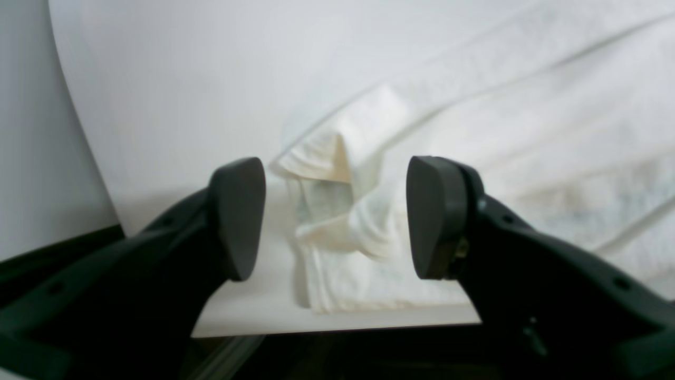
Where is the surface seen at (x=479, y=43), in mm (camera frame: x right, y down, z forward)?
(86, -94, 180)

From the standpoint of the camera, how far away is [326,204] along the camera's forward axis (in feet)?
0.798

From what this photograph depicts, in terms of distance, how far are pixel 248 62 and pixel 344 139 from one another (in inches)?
4.35

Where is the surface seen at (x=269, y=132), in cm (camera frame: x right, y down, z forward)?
(-6.5, -5.3, 25.1)

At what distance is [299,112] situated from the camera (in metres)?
0.238

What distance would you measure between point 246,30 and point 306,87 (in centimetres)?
7.4

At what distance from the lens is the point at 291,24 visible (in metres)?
0.226

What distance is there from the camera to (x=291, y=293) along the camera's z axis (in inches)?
10.86

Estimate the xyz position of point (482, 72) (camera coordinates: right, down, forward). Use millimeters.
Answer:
(89, -77, 183)

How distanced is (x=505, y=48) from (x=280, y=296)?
0.272 metres

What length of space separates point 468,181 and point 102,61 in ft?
1.264

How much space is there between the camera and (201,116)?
0.270 metres

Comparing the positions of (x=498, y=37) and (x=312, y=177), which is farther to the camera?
(x=312, y=177)

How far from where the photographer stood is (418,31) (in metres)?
0.192

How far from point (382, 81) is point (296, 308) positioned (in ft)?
0.711

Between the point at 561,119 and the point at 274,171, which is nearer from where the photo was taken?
the point at 561,119

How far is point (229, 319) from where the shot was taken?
1.005 feet

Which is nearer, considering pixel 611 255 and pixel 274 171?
pixel 611 255

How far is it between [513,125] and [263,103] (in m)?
0.193

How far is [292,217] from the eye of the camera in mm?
260

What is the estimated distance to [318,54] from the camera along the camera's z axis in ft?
0.732
